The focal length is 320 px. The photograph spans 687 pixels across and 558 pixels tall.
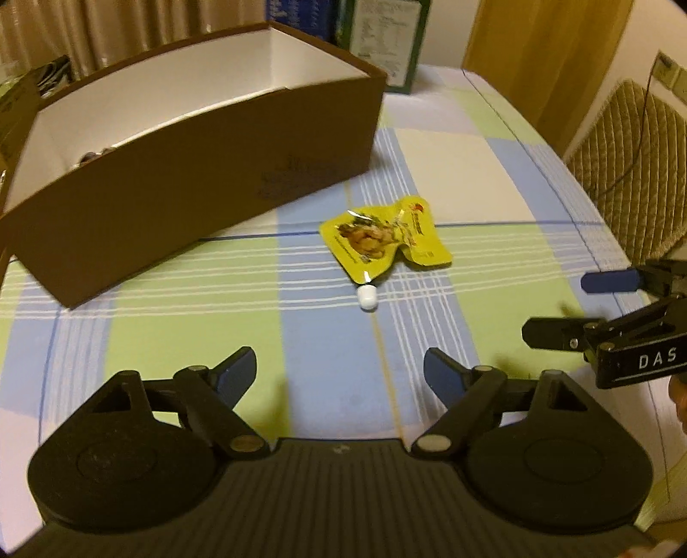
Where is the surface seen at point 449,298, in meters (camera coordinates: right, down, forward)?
(0.089, 0.020, 0.252)

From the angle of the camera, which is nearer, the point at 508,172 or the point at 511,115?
the point at 508,172

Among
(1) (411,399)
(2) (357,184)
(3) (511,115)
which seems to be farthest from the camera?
(3) (511,115)

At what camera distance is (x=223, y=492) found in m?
0.044

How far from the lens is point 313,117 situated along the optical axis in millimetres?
227

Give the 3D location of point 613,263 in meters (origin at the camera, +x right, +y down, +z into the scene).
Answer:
(0.349, -0.013, 0.299)

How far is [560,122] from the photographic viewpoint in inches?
27.48

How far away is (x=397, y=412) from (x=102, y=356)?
22.4 centimetres

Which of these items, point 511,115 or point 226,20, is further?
point 226,20

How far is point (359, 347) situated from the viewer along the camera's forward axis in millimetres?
222

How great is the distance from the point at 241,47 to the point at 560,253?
471mm

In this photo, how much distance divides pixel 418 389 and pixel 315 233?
15.4cm

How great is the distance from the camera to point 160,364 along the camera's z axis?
198 millimetres

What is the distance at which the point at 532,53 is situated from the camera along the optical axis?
1.691 ft

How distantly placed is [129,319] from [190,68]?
1.045 ft

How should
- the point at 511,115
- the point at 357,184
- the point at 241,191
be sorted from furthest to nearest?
the point at 511,115, the point at 357,184, the point at 241,191

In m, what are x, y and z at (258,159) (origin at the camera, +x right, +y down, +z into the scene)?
(-0.064, -0.088, 0.231)

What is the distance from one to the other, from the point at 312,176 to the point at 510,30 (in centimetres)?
62.0

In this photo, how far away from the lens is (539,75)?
568mm

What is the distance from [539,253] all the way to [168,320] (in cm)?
35.5

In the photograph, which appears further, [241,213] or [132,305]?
[241,213]

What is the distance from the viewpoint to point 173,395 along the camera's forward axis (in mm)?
85

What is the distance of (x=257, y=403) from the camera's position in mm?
192
